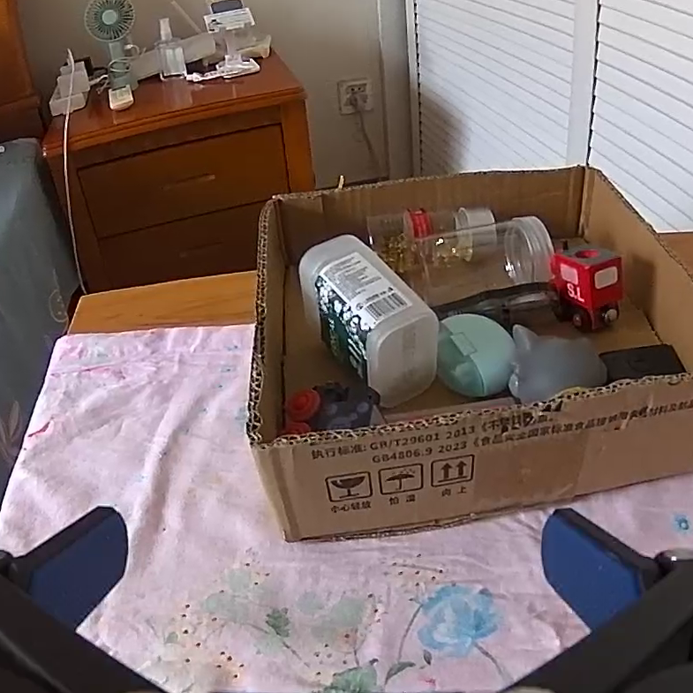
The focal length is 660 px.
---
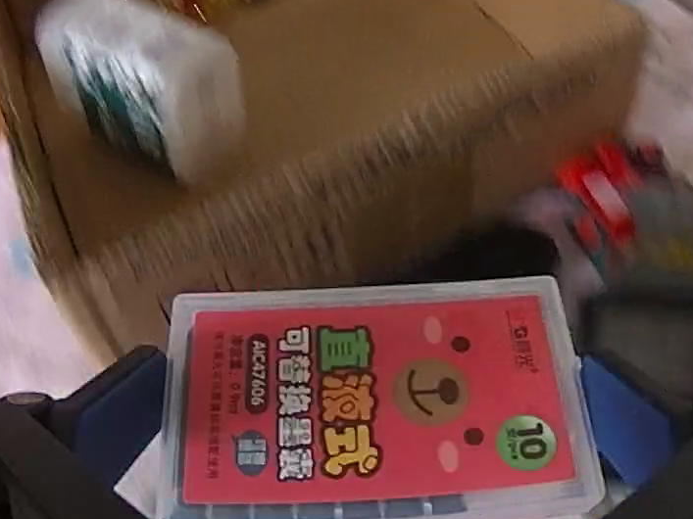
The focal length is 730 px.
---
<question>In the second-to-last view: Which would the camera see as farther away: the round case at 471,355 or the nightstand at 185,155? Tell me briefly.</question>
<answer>The nightstand is the more distant one.</answer>
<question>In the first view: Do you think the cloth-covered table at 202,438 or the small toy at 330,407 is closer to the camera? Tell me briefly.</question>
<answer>It's the small toy.</answer>
